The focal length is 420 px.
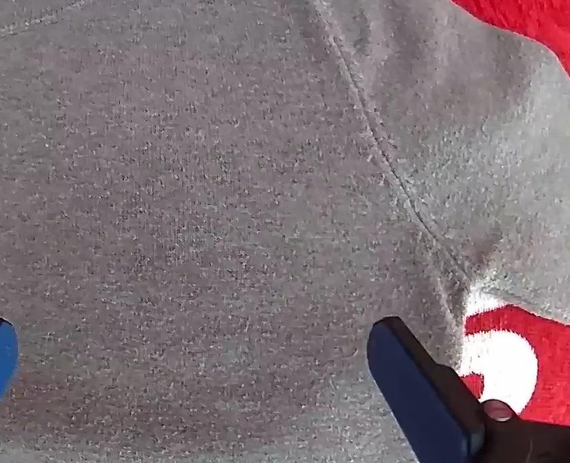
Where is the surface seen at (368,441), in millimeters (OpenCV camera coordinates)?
(41, 91, 165)

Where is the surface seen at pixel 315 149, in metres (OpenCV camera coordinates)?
(0.014, -0.035, 0.179)

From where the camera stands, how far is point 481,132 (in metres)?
0.193

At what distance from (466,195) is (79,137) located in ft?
0.591

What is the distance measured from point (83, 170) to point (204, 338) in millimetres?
88

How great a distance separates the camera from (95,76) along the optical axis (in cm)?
16.6

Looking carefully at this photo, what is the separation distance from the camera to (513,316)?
0.195 meters

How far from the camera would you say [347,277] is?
17.4 centimetres

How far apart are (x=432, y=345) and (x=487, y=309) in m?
0.045

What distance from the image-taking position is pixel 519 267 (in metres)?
0.187

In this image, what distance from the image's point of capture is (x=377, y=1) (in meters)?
0.195

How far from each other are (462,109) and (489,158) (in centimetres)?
2.8

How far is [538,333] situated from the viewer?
0.649ft

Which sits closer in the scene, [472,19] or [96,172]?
[96,172]

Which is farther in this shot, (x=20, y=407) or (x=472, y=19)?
(x=472, y=19)

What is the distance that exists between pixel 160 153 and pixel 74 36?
76mm

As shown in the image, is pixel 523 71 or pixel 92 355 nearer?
pixel 92 355

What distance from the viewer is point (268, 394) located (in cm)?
16.2

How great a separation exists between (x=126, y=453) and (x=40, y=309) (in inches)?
2.84

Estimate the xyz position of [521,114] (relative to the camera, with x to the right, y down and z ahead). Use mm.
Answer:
(136, -60, 200)

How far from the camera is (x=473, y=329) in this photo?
18.9 centimetres
